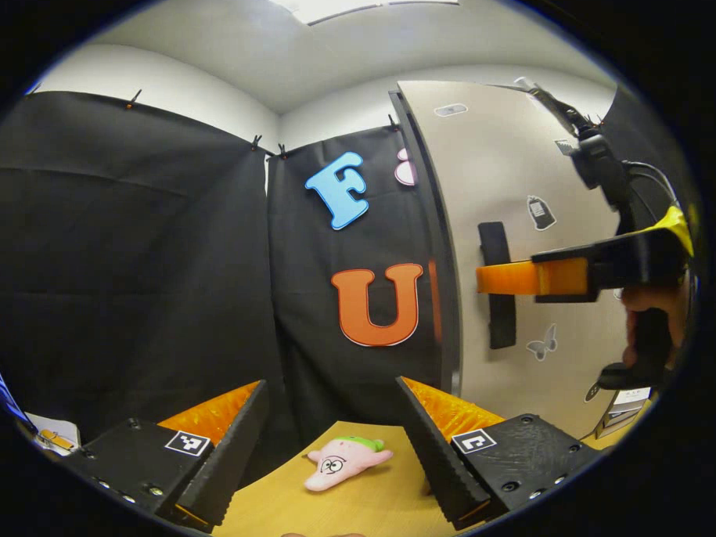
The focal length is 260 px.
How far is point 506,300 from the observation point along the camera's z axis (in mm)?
267

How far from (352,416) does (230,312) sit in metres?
0.596

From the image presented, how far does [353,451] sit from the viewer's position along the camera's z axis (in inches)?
16.37

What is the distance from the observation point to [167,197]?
56.4cm

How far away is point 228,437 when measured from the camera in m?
0.067

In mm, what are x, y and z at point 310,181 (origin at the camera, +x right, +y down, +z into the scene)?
(-183, -392, 919)

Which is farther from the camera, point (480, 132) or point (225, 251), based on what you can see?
point (225, 251)

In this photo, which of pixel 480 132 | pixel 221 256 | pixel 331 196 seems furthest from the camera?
pixel 331 196

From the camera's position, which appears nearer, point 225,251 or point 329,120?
point 225,251

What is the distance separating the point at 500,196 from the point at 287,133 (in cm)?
150.9

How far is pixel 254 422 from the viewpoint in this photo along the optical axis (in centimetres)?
9.7

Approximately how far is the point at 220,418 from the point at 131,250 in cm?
69.0

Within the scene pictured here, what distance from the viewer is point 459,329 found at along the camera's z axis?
0.950ft

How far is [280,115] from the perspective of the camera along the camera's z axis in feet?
4.673

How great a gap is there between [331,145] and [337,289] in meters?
0.675

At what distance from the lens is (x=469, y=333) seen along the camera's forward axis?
0.284 m

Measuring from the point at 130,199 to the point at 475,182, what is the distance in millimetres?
816

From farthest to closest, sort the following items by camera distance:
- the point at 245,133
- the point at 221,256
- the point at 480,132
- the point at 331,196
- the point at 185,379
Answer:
the point at 245,133
the point at 331,196
the point at 221,256
the point at 185,379
the point at 480,132

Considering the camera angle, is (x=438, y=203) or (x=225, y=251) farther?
(x=225, y=251)

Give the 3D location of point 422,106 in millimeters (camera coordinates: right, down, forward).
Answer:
(120, -317, 339)

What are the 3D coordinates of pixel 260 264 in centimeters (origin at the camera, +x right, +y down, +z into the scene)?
(-34.1, -1.8, 82.7)

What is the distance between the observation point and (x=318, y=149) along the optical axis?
0.940 metres

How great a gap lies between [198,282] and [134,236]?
0.260 metres
